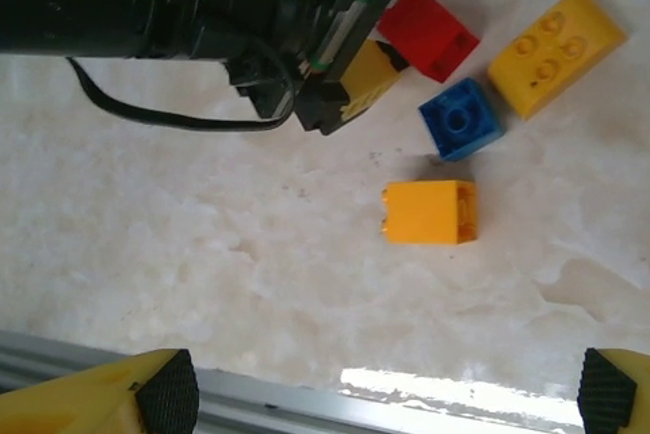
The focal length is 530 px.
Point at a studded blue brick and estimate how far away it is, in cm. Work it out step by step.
Position in the image: (459, 117)
Opposite edges: (444, 92), (476, 150)
Size in pixels = √((476 − 444)² + (150 − 92)²) = 66 px
Physical size ≈ 3.5 cm
Depth = focal length × physical size ÷ size in pixels = 530 × 3.5 ÷ 66 = 28.1 cm
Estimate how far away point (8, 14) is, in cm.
13.1
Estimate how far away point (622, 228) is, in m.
0.253
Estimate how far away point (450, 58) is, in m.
0.279
